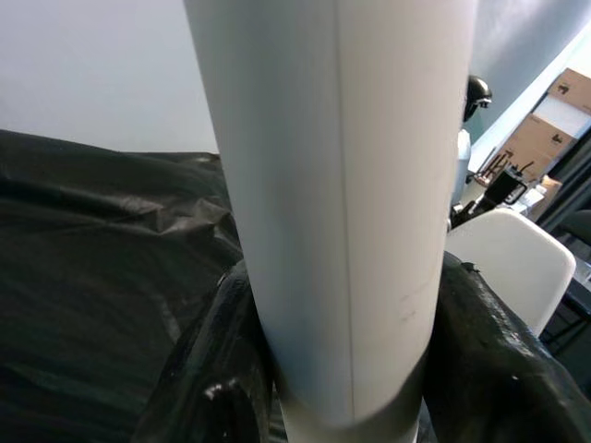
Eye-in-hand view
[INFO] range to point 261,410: 2.4 inches
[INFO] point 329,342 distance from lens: 2.3 inches
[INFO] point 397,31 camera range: 1.9 inches
